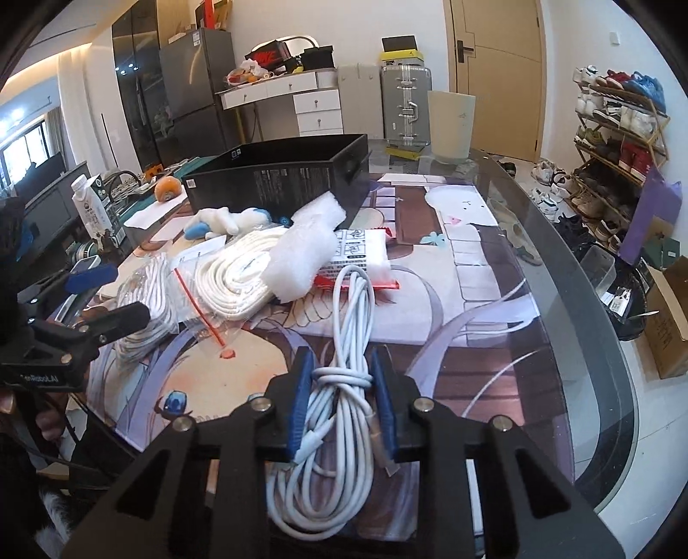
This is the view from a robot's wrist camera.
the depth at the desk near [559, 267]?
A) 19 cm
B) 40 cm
A) 19 cm
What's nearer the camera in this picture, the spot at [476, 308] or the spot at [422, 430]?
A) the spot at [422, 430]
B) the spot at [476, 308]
A) the spot at [422, 430]
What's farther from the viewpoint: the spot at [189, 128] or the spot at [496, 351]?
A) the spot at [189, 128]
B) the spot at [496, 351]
A) the spot at [189, 128]
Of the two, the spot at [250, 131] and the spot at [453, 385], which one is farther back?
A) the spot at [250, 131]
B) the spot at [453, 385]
A) the spot at [250, 131]
